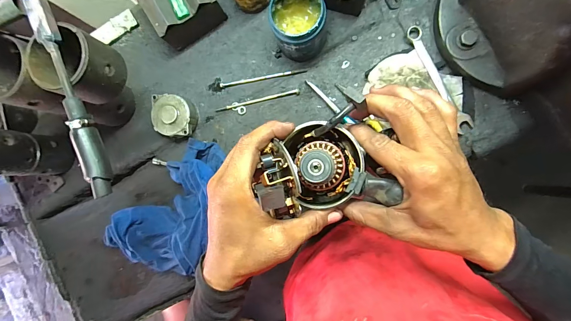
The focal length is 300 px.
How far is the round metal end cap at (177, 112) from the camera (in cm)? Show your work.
Edges: (150, 115), (198, 115)
Physical size ≈ 9.3 cm
Apparent size = 198 - 150 = 48 px
Distance = focal length × physical size / apparent size = 300 × 9.3 / 48 = 58.1 cm
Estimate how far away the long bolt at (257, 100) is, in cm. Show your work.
Edges: (216, 109), (299, 91)
Physical size ≈ 16.4 cm
Apparent size = √((299 - 216)² + (109 - 91)²) = 85 px
Distance = focal length × physical size / apparent size = 300 × 16.4 / 85 = 57.9 cm
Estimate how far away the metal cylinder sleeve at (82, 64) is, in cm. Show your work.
Edges: (28, 42), (122, 90)
Physical size ≈ 14.8 cm
Apparent size = √((122 - 28)² + (90 - 42)²) = 106 px
Distance = focal length × physical size / apparent size = 300 × 14.8 / 106 = 41.9 cm
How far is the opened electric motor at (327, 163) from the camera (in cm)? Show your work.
Edges: (255, 196), (396, 179)
Physical size ≈ 12.4 cm
Apparent size = √((396 - 255)² + (196 - 179)²) = 142 px
Distance = focal length × physical size / apparent size = 300 × 12.4 / 142 = 26.2 cm
